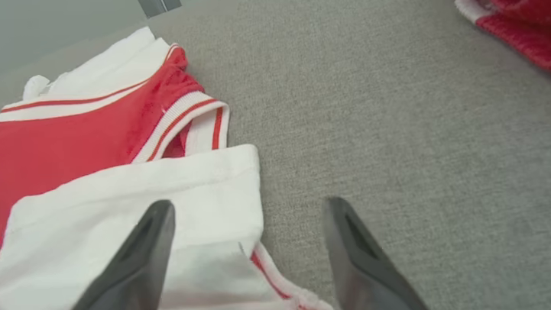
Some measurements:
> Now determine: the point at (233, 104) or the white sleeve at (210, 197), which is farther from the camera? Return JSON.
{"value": "point at (233, 104)"}
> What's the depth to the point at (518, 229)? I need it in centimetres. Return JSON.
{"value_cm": 14.1}
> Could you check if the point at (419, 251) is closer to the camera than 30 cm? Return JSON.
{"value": true}
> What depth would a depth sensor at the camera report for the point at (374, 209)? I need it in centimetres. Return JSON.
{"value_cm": 15.9}
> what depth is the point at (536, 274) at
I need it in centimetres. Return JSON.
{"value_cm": 13.0}
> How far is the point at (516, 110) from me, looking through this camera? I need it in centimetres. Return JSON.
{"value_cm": 17.6}
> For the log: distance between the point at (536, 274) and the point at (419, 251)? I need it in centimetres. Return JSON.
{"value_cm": 3.6}
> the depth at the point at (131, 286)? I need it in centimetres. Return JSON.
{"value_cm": 7.3}
